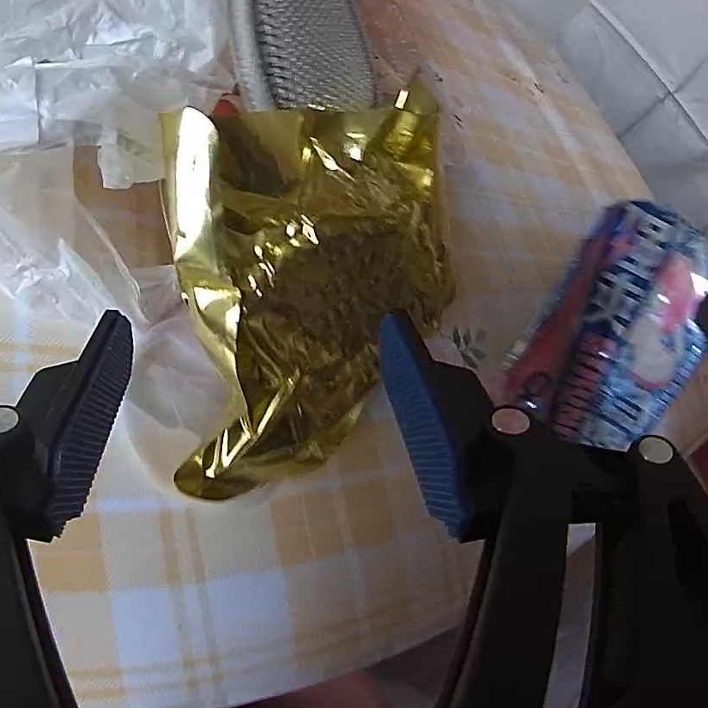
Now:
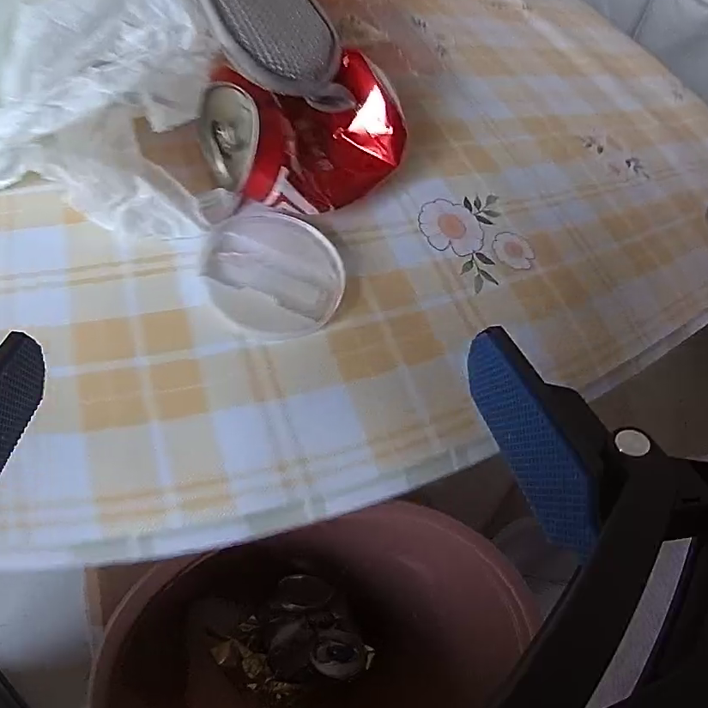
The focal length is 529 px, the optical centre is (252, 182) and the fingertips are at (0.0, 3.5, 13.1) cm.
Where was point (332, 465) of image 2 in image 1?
[247, 663]
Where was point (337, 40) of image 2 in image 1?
[378, 96]
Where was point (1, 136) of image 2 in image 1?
out of view
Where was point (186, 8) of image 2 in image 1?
[210, 11]
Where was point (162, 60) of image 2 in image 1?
[146, 77]
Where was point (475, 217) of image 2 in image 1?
[462, 356]
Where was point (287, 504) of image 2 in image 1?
[187, 702]
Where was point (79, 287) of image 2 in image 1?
out of view
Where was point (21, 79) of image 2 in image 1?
out of view
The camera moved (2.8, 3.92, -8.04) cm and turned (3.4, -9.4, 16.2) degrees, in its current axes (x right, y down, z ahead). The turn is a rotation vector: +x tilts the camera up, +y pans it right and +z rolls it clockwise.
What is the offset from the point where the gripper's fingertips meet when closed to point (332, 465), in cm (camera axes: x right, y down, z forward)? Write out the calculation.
Same point in image 1: (247, 663)
Lens distortion: too large to triangulate
Depth ≈ 17.8 cm
Right of the camera ≈ 3.0 cm
Down from the camera ≈ 10.7 cm
Offset = (right, down, depth) - fingertips = (3.0, 10.7, 17.8) - (0.0, 3.5, 13.1) = (3.0, 7.2, 4.7) cm
Between the fingers? no
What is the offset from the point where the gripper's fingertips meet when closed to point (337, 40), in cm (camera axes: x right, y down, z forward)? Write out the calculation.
Same point in image 1: (378, 96)
Lens distortion: small
With the camera's turn undone = (378, 96) rotated by (-3.4, 9.4, -16.2) degrees = (445, 79)
Disparity in x = 445 - 337 = 108 px
Pixels from centre = 445 - 252 = 193 px
Depth = (focal length * move right - pixels from centre * move ahead) / disparity = (529 * 2.8 - 193 * (-8.04)) / 108 = (1481.2 - (-1551.72)) / 108 = 3032.92 / 108 = 28.1 cm
Right of the camera ≈ 4.7 cm
Down from the camera ≈ -7.8 cm
Offset = (right, down, depth) - fingertips = (4.7, -7.8, 28.1) - (0.0, 3.5, 13.1) = (4.7, -11.3, 15.0) cm
Between the fingers? no
